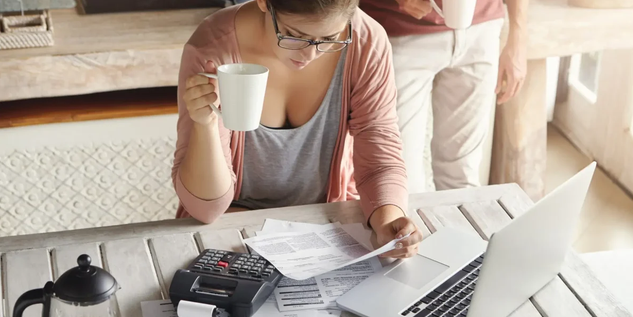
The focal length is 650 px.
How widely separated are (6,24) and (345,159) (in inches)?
52.4

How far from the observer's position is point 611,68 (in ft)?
9.05

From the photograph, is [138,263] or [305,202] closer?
[138,263]

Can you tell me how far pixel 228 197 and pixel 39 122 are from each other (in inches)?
47.4

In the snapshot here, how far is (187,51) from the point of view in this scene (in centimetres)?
124

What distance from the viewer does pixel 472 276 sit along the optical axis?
107cm

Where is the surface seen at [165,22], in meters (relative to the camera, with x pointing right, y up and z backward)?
(-0.56, 0.50, -2.38)

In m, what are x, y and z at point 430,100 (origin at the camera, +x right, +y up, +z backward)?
(0.43, 0.22, -2.44)

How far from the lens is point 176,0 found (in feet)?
8.12

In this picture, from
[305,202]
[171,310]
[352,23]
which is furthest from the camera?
[305,202]

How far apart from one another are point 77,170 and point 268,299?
1486 millimetres

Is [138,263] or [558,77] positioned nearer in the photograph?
[138,263]

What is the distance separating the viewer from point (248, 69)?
1.02 meters

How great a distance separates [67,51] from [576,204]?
1677mm

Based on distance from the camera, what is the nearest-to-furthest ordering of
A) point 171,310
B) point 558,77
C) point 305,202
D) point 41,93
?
point 171,310
point 305,202
point 41,93
point 558,77

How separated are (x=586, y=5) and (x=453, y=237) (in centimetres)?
161

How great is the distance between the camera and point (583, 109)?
302 cm

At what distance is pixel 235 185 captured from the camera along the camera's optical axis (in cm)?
142

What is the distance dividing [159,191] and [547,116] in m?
1.99

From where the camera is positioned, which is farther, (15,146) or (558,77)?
(558,77)

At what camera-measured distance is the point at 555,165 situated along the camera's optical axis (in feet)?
9.56

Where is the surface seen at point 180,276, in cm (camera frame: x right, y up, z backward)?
(-21, -18, -99)

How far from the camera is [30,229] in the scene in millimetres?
2294
